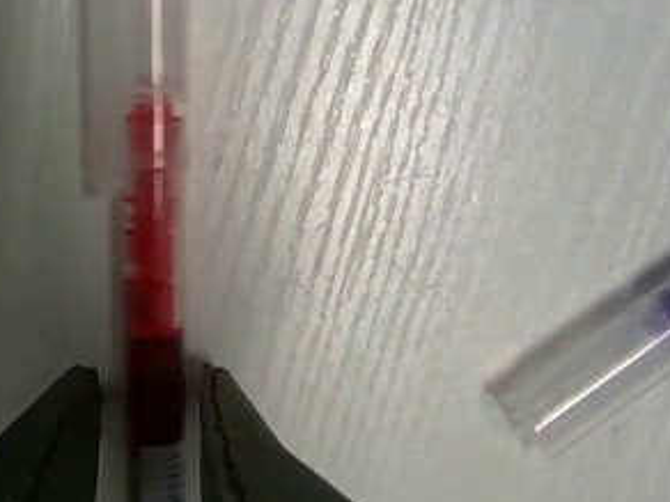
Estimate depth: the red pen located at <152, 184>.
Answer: The camera sees the red pen located at <152, 184> at a depth of 0.14 meters.
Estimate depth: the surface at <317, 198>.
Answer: The camera sees the surface at <317, 198> at a depth of 0.15 meters.
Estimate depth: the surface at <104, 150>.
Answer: The camera sees the surface at <104, 150> at a depth of 0.14 meters.
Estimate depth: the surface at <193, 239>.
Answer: The camera sees the surface at <193, 239> at a depth of 0.14 meters.
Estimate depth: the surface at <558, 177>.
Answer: The camera sees the surface at <558, 177> at a depth of 0.16 meters.
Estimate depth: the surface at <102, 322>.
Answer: The camera sees the surface at <102, 322> at a depth of 0.14 meters.
